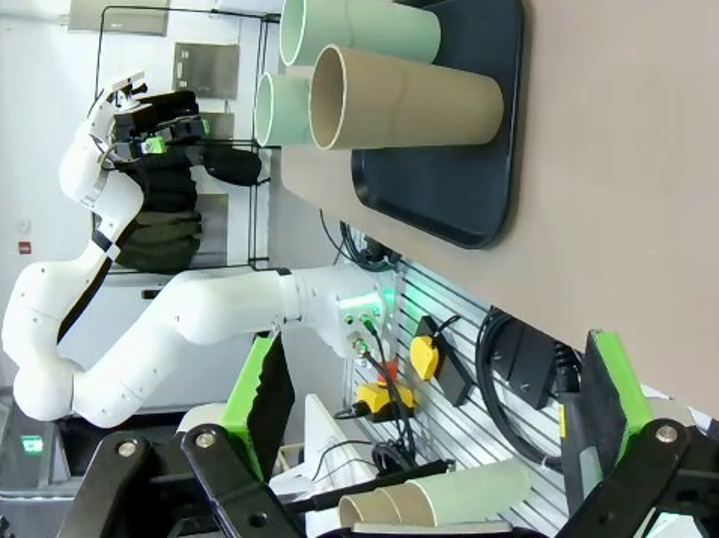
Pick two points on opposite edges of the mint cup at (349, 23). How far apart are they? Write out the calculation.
Real size ≈ 17.0 cm
Endpoints: (280, 23), (438, 23)
Size in the image = 438 − 280 = 158 px
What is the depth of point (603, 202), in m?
0.393
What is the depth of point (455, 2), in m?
0.549
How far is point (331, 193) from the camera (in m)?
0.872
